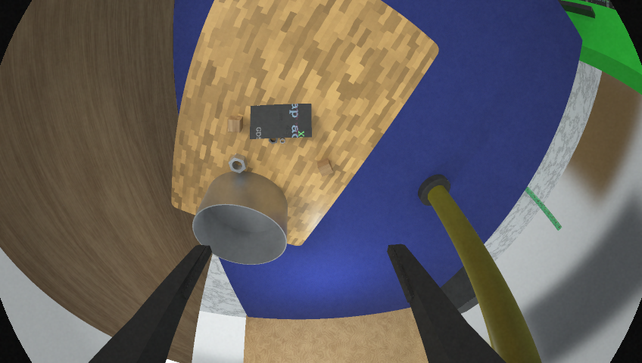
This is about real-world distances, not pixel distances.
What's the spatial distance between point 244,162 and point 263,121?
9.4 centimeters.
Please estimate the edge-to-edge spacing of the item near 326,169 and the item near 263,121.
6.9 centimeters.
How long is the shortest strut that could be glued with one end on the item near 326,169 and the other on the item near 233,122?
15.8 centimeters.
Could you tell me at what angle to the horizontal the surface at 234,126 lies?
0°.
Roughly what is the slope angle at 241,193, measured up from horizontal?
89°.
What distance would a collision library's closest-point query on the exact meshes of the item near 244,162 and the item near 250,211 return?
0.6 centimeters.
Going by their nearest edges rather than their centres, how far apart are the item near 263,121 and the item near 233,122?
1.6 centimeters.
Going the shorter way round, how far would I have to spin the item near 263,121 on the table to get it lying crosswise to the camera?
2°.
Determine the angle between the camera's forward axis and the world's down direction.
38°.
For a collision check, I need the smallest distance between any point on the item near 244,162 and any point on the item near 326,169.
14.0 centimeters.
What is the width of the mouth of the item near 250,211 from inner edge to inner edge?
19.6 centimeters.
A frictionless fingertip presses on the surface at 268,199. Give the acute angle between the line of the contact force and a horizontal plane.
1°.
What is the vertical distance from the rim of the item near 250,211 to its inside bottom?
9.9 centimeters.
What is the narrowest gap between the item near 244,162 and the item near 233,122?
5.5 centimeters.
